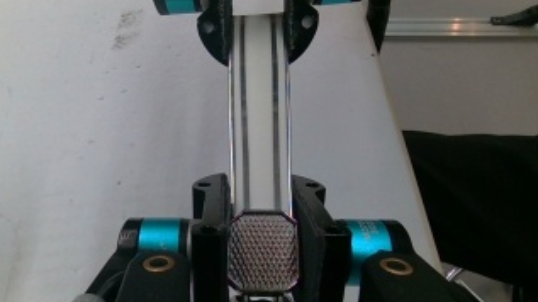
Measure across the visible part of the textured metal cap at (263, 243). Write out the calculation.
Physical size ~ 1.9 cm
Endpoints: (263, 212), (263, 292)
Size in pixels = 292 - 212 = 80 px
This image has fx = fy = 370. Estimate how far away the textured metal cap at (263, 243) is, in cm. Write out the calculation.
Distance from the camera = focal length * physical size / size in pixels = 370 * 1.9 / 80 = 8.8 cm
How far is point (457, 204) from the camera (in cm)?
36.7
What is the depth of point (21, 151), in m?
0.279
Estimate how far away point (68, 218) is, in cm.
25.0
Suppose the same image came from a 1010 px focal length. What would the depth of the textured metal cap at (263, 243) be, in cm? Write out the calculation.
Distance from the camera = focal length * physical size / size in pixels = 1010 * 1.9 / 80 = 24.0 cm
